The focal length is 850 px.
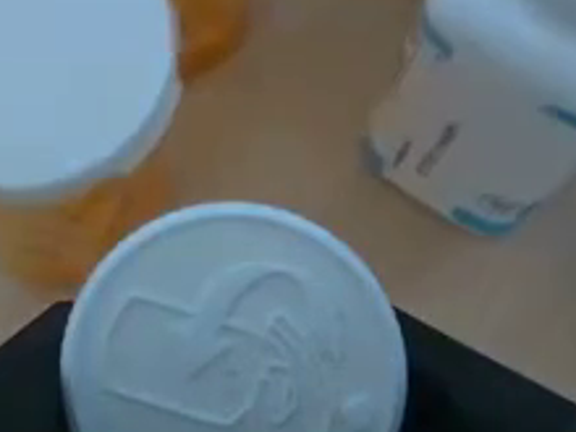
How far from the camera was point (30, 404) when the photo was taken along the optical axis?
2.92 inches

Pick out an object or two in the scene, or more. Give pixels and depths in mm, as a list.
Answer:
- white-capped bottle (234, 370): 80 mm

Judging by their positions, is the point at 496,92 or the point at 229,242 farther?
the point at 496,92

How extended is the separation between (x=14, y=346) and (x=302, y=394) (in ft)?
0.103

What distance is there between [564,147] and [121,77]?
0.224ft

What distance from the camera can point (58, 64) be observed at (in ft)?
0.369

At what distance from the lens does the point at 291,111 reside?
0.183 meters

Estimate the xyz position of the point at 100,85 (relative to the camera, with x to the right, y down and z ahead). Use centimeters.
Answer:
(-2.6, -1.8, 11.3)

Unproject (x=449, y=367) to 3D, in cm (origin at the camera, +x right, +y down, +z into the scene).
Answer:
(1.5, 1.5, 8.8)

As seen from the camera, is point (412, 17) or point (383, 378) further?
point (412, 17)

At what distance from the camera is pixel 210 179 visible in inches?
6.94

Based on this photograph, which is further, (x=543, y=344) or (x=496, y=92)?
(x=543, y=344)

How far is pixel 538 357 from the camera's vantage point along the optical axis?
0.172 meters

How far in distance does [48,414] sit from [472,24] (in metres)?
0.082

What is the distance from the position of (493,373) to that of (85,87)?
63mm

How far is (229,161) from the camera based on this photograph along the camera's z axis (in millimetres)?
178

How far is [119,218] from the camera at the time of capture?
0.142 metres

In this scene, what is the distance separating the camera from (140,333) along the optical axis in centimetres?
8.0
